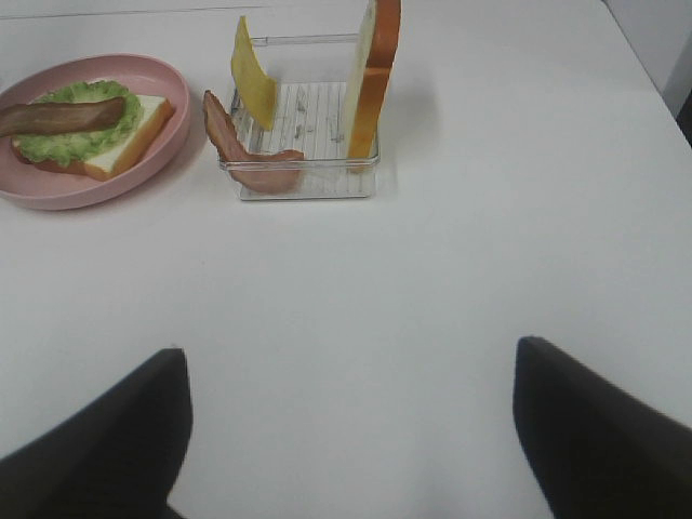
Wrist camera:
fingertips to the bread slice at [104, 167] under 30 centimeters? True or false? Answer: False
